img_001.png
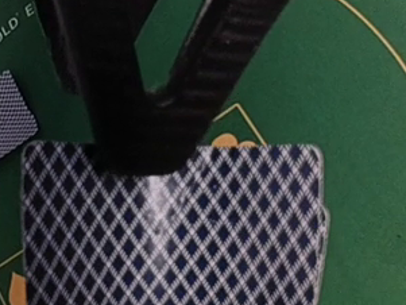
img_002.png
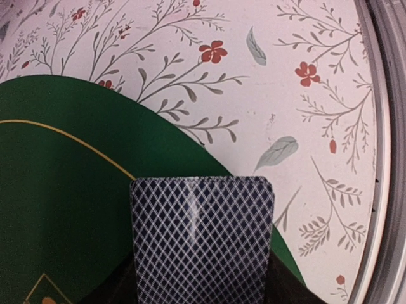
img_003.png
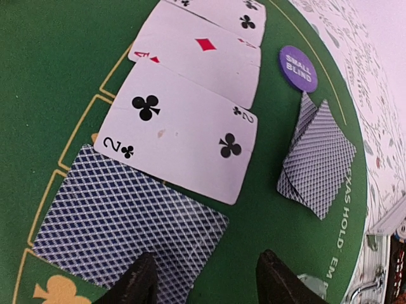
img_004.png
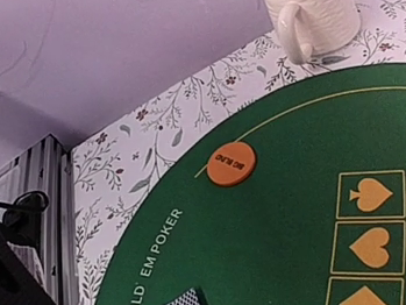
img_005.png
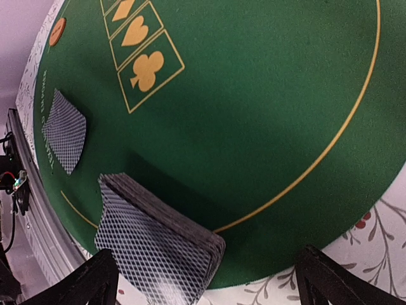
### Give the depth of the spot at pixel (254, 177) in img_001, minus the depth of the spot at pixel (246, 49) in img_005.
-3.3 cm

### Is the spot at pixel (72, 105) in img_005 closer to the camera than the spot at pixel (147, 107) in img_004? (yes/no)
yes

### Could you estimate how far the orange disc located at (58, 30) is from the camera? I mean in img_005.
24.8 cm

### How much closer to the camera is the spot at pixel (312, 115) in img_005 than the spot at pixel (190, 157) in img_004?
31.6 cm

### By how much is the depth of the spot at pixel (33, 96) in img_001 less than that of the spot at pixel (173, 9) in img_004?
18.1 cm

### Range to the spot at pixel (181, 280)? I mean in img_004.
32.4 cm

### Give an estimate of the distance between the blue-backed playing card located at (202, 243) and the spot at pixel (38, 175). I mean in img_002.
11.6 cm

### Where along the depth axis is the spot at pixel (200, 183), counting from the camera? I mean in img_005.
12.4 cm

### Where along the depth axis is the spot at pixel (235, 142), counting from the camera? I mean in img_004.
39.0 cm

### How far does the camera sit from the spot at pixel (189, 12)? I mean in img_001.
30.4 cm

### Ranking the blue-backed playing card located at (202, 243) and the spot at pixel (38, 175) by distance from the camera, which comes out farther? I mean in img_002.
the spot at pixel (38, 175)

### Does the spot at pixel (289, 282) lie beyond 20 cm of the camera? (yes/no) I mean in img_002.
no

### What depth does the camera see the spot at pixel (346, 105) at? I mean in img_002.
11.9 cm

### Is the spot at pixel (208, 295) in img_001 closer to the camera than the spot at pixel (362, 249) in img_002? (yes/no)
yes

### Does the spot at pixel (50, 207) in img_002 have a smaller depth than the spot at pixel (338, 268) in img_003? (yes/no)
yes

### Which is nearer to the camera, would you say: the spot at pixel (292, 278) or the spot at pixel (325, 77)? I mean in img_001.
the spot at pixel (292, 278)

